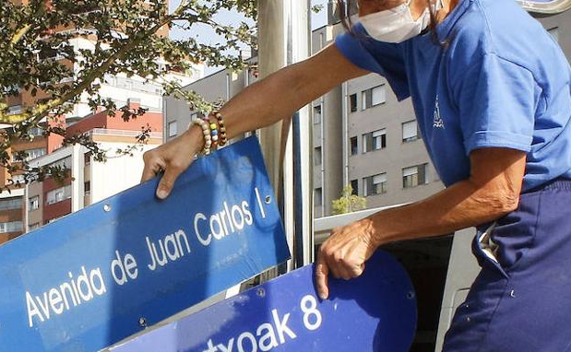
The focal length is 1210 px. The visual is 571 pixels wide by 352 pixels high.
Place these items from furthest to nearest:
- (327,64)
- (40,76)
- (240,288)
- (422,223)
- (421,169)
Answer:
1. (421,169)
2. (40,76)
3. (240,288)
4. (327,64)
5. (422,223)

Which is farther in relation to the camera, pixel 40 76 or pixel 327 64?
pixel 40 76

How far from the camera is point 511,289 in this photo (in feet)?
6.95

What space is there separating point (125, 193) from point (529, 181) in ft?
2.61

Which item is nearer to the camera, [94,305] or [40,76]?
[94,305]

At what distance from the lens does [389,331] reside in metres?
2.39

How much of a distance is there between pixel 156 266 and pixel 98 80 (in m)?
11.6

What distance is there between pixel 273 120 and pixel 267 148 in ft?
0.21

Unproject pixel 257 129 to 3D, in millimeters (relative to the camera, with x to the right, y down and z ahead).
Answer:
(-62, -103, 2699)

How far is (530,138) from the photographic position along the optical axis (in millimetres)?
2122

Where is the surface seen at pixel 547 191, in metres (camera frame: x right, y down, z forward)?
(0.47, 0.03, 2.21)

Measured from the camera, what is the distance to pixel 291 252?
8.53 ft

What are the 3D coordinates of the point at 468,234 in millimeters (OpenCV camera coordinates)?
(512, 165, 3416)

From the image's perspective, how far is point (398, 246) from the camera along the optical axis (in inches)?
165

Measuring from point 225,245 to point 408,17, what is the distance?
0.62 metres

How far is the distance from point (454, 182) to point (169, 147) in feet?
2.08

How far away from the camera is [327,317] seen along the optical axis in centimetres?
232

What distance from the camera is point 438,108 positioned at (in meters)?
2.25

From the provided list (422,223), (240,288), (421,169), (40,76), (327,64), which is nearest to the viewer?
(422,223)

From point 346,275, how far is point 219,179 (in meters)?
0.39

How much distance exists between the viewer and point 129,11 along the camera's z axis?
12.6 meters

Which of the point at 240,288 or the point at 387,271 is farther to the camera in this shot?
the point at 240,288

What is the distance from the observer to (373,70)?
2.64 m
